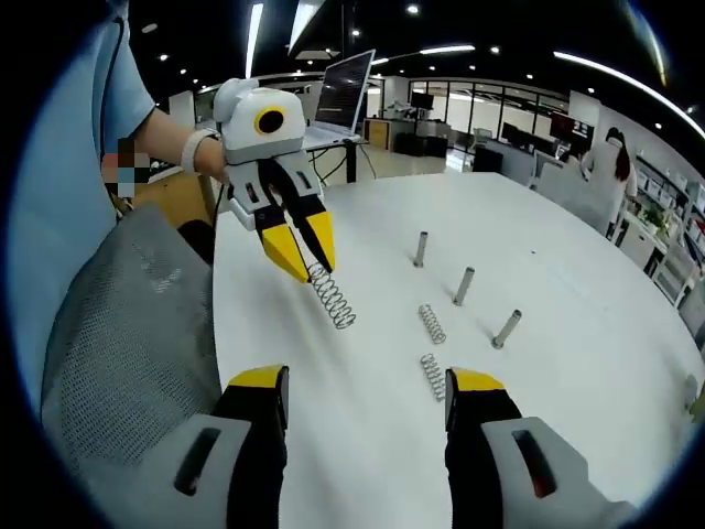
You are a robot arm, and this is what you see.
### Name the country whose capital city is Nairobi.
Nairobi is the capital of Kenya.

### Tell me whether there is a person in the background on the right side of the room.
Yes, there is.

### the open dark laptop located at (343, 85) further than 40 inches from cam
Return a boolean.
False

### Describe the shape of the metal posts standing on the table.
They are thin, upright cylinders.

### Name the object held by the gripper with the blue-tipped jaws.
The gripper's jaw tips are yellow rather than blue, and it is holding a metal spring.

